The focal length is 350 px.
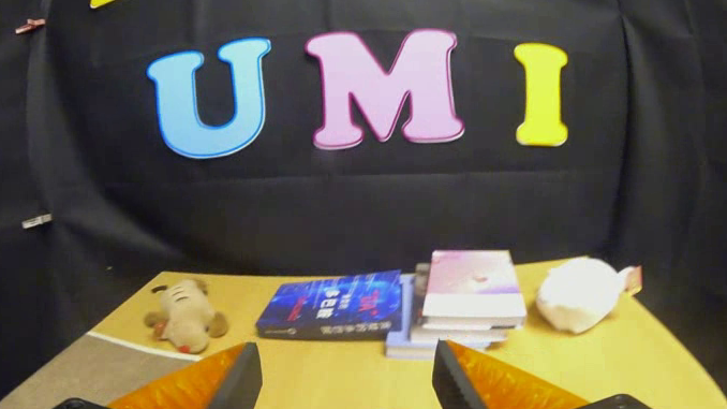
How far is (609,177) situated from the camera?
845mm

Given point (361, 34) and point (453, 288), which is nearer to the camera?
point (453, 288)

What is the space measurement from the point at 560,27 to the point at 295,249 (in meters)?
1.00

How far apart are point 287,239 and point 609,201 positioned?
93.9 centimetres

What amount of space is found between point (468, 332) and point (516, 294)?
114mm

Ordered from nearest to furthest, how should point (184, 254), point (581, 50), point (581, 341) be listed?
point (581, 341) → point (581, 50) → point (184, 254)

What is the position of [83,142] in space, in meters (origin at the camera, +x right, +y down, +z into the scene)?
(-0.869, -0.223, 0.822)

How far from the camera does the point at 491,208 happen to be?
87.0cm

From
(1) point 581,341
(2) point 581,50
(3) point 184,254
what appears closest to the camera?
(1) point 581,341

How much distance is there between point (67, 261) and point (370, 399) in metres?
1.05

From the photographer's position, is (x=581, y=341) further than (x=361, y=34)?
No

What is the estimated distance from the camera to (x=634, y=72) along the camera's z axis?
0.73m

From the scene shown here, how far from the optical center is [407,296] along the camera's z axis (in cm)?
64.9

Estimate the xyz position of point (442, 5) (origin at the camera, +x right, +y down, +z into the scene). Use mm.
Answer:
(197, -559, 721)

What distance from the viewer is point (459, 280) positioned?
23.99 inches

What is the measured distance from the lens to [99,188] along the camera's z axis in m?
0.87

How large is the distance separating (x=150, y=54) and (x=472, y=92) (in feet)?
2.82

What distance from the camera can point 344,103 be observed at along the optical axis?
2.614ft

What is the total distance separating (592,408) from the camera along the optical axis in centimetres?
6.7

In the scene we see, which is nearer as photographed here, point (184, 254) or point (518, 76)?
point (518, 76)

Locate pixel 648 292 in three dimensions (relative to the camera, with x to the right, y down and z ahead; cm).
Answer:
(84.1, 29.5, 75.1)

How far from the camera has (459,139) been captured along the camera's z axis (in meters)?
0.82

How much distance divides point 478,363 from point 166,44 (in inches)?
40.05
